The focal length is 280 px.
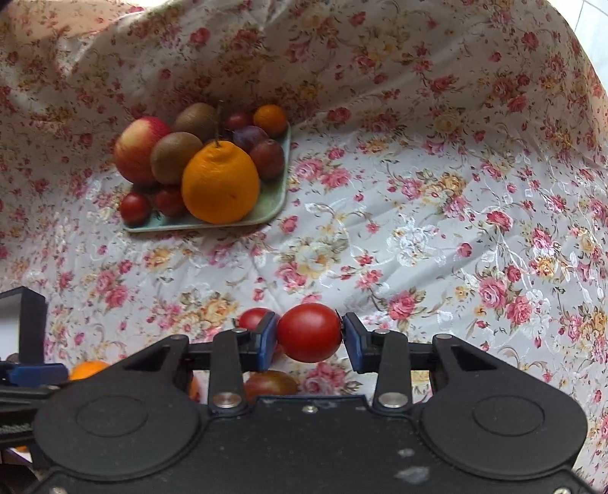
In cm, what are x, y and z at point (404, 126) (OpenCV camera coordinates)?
(10.2, -13.5, 28.1)

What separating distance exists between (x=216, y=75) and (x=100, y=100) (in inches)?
7.24

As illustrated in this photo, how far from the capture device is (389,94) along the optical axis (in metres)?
0.25

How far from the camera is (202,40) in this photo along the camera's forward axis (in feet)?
0.74

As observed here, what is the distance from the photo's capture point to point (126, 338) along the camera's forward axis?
208 millimetres

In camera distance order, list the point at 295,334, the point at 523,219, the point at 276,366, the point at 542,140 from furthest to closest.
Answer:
the point at 542,140 → the point at 523,219 → the point at 276,366 → the point at 295,334

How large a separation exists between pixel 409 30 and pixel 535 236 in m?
0.24

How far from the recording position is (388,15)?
7.64 inches

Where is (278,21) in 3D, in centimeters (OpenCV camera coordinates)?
(-3.3, -22.3, 21.0)

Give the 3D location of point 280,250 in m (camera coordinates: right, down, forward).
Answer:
(-0.026, 0.001, 0.234)

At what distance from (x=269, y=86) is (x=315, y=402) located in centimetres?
30.0

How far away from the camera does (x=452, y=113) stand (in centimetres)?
26.4

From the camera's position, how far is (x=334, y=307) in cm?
20.4

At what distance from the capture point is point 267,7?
201mm

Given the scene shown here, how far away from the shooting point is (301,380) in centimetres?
18.6

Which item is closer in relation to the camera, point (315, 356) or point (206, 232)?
point (315, 356)

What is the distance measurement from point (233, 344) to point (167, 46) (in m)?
0.33

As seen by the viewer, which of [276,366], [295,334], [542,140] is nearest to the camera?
[295,334]

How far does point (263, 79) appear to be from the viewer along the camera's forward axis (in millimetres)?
260

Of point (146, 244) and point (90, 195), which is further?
point (90, 195)

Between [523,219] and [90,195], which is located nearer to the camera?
[523,219]

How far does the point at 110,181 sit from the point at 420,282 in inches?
15.31

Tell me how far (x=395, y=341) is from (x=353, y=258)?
5.50 inches
